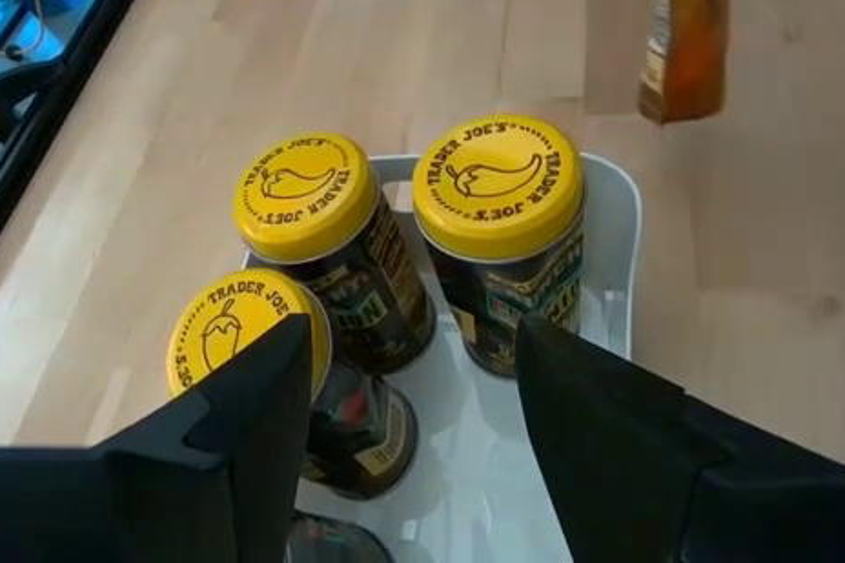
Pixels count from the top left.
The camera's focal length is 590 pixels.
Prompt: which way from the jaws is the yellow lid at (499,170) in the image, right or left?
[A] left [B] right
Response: [B] right

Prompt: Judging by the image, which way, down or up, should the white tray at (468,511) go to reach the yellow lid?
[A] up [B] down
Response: [A] up

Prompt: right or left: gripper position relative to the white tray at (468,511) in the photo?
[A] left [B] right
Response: [A] left

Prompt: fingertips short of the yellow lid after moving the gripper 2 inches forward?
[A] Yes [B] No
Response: [A] Yes

